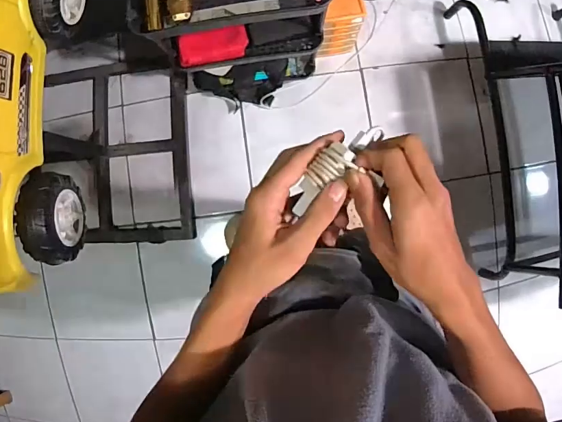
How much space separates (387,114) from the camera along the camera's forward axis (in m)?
1.285

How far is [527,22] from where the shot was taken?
1.241m

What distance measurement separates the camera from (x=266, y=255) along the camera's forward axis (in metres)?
0.307

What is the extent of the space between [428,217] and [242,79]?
3.265 ft

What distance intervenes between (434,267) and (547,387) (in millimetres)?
1574

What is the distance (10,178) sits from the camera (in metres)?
0.533

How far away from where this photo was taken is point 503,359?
0.312 metres

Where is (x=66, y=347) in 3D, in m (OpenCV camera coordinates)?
(-0.815, 0.550, 1.418)

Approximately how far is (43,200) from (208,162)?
0.735 m

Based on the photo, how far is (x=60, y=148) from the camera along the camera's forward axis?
1.249m

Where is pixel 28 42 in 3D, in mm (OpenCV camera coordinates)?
(-418, -268, 562)

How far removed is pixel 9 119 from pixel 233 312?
18.95 inches

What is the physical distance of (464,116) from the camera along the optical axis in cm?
128.8

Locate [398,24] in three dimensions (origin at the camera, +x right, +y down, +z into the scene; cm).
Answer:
(39.4, -59.7, 124.4)

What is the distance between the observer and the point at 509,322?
4.425 ft

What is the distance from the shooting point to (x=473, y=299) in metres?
0.301
